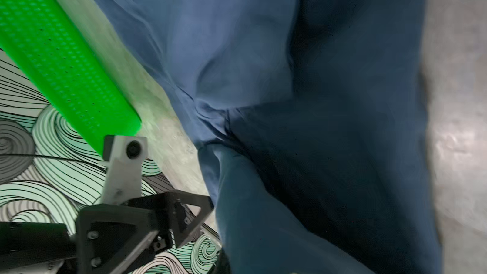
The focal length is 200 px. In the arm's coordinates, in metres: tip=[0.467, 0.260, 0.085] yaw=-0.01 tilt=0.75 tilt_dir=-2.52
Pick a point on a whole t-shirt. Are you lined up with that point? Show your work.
Whole t-shirt: pixel (211, 21)
Where the gripper would land, going straight down: (310, 138)
Error right in the picture ≈ -0.055 m
Error up in the picture ≈ 0.064 m
Picture right, in the arm's axes = (cos(yaw), sin(yaw)) = (cos(-0.01), sin(-0.01)) = (1.000, -0.010)
Picture up, in the arm's axes = (-sin(yaw), cos(yaw)) = (0.010, 1.000)
Move = error right × picture right + error up × picture up = -0.055 × (1.000, -0.010) + 0.064 × (0.010, 1.000) = (-0.054, 0.065) m
New position = tip + move = (0.467, 0.260) + (-0.054, 0.065) = (0.413, 0.325) m
Length of the move = √((-0.054)² + 0.065²) = 0.085 m
Lined up (within 0.02 m)? 0.085 ≥ 0.02, so no
